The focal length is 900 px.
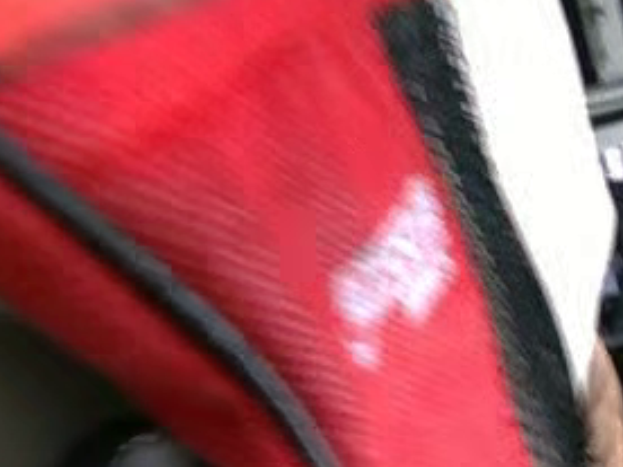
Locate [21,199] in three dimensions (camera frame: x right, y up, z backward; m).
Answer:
(-0.024, 0.003, -0.077)

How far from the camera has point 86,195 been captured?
0.08m

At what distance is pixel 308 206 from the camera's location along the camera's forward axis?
10.3 centimetres

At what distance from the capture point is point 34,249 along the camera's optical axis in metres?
0.08

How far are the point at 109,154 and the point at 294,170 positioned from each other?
0.03m

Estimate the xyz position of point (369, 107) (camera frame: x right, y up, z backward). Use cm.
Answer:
(0.8, 1.8, -12.8)

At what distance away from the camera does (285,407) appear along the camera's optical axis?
0.09 m

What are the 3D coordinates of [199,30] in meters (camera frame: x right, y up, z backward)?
(-0.011, 0.021, -0.095)

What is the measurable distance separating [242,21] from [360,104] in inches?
1.04

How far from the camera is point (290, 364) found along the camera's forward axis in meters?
0.09

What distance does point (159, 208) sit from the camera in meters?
0.08

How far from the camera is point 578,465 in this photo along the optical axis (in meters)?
0.17

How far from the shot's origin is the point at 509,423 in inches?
5.76

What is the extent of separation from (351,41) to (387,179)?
0.065ft

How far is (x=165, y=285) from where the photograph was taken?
79mm
